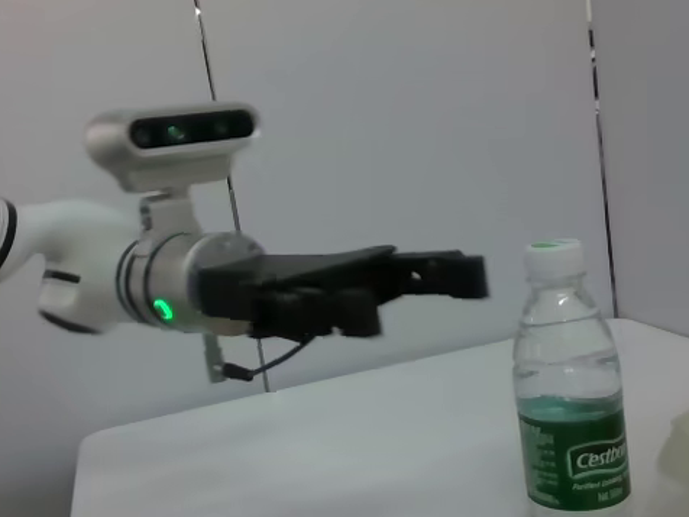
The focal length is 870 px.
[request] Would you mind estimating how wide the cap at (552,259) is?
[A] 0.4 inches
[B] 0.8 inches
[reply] B
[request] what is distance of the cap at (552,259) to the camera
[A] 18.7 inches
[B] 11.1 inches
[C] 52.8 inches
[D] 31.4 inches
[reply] A
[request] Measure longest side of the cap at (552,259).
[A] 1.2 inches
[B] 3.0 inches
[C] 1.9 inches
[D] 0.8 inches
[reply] A
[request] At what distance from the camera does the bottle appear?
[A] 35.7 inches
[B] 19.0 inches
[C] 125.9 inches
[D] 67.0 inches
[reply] B
